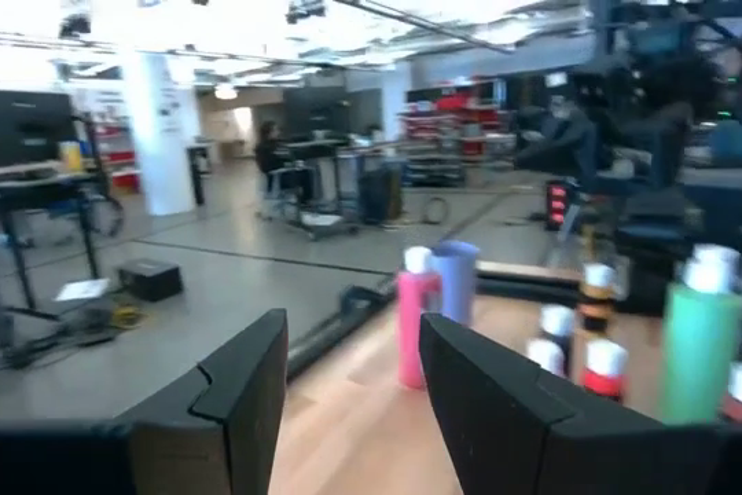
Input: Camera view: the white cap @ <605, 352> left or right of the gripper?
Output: right
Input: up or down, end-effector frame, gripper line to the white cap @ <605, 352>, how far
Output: down by 15.9 centimeters
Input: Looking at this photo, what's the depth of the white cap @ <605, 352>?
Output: around 38.4 centimeters
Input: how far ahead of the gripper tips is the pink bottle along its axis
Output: around 35.1 centimeters
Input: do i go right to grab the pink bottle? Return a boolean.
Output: true
